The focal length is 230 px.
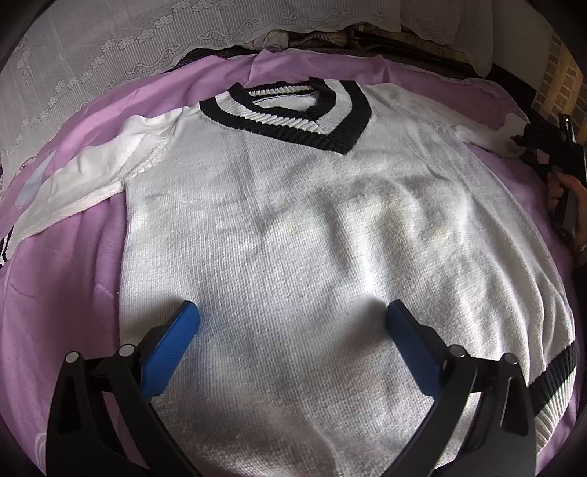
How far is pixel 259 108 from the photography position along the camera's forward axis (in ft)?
0.74

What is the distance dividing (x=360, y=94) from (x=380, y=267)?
0.814 feet

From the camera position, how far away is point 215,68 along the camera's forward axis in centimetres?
32.9

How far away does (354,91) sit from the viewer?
0.817ft

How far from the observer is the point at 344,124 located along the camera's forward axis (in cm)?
19.5

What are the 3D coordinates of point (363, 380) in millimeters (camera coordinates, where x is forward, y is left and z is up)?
(82, -31, -61)

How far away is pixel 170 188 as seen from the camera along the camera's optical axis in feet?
0.49

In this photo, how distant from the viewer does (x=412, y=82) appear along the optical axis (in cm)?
29.6

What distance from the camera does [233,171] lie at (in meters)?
0.16

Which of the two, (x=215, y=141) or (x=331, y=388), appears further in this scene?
(x=215, y=141)

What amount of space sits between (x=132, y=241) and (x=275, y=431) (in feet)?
0.45

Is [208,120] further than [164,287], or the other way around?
[208,120]

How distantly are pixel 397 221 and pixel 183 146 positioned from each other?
19.0 centimetres

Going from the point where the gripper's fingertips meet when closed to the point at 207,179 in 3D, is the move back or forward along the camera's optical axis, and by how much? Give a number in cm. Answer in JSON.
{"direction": "forward", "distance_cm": 2.5}

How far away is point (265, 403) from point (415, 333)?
6.8 centimetres

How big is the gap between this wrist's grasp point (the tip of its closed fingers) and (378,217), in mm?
73

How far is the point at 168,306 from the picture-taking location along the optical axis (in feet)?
0.33

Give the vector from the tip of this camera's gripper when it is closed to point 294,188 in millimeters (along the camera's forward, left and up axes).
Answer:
(17, -2, 70)

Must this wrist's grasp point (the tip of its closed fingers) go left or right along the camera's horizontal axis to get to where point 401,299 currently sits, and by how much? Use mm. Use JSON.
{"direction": "right", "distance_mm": 57}

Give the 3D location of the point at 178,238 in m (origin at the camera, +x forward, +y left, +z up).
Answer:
(0.126, 0.069, 0.001)

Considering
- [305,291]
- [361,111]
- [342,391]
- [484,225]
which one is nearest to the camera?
[342,391]

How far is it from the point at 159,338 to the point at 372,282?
0.333 ft

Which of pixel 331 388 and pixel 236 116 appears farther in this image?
pixel 236 116

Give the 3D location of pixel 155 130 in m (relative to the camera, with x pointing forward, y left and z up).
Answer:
(0.208, 0.160, 0.131)

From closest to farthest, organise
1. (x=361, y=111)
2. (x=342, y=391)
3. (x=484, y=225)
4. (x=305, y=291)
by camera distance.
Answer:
(x=342, y=391)
(x=305, y=291)
(x=484, y=225)
(x=361, y=111)

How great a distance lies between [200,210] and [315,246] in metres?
0.08

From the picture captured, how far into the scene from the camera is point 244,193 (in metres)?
0.15
